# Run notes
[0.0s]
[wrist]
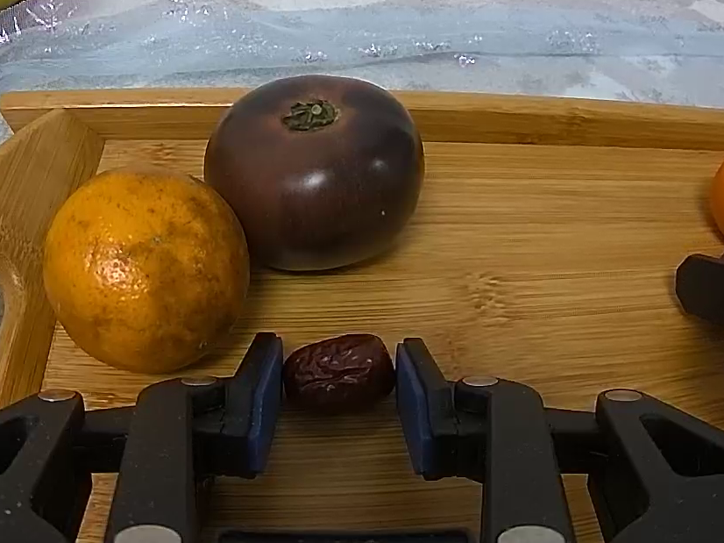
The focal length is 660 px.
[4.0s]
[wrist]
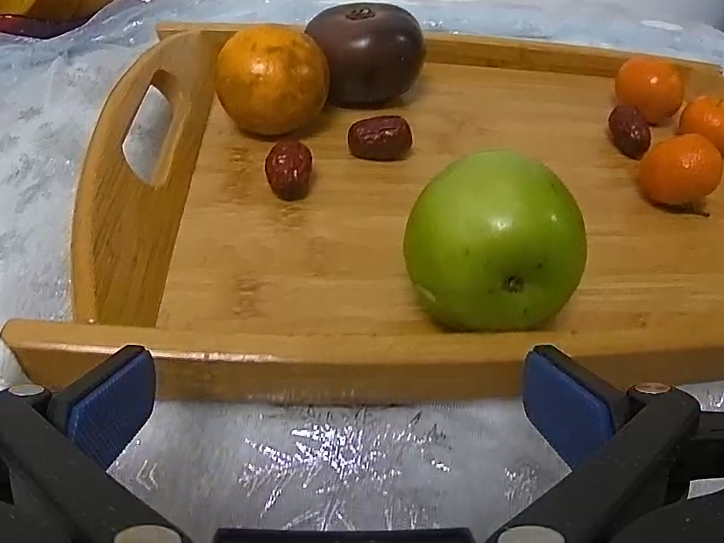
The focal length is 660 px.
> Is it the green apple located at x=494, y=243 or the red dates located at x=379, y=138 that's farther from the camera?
the red dates
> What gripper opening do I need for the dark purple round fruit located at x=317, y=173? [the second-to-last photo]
6.4 centimeters
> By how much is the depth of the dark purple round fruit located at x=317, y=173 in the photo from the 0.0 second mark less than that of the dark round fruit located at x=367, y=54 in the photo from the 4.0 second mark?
14.2 centimeters
